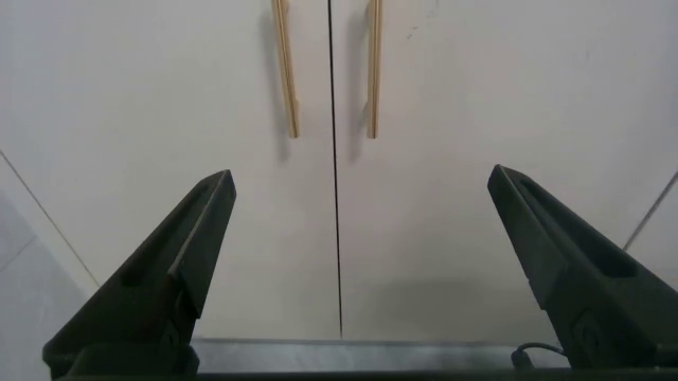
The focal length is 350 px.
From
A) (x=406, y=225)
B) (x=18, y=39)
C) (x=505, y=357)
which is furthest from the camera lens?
(x=505, y=357)

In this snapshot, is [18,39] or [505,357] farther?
[505,357]

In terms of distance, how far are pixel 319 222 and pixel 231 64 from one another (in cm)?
22.2

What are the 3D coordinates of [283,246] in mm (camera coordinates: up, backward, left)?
(-73, -486, 77)

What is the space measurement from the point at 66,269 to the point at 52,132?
26.2cm

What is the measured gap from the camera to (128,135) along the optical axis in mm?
376

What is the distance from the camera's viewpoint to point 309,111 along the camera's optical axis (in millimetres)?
354

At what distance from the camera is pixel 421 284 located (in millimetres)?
539

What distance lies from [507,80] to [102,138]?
0.43 metres

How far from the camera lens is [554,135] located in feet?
1.20

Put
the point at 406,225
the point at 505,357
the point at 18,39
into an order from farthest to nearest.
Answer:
the point at 505,357 > the point at 406,225 > the point at 18,39

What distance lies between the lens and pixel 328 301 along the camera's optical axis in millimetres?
571

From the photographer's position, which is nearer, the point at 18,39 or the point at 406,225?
the point at 18,39

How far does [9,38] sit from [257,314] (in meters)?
0.49

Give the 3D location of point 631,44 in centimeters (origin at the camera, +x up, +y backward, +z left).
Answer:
(13.7, -30.4, -26.8)

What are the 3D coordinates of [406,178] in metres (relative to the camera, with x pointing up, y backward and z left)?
(0.020, -0.406, -0.081)

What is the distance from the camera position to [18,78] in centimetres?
33.6

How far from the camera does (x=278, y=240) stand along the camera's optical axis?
0.48 metres

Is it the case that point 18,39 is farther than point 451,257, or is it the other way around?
point 451,257

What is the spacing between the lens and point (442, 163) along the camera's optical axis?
39.1 cm

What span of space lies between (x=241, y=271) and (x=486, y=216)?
363 mm

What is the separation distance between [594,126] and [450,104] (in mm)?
160

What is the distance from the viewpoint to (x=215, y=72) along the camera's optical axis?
32.9 cm
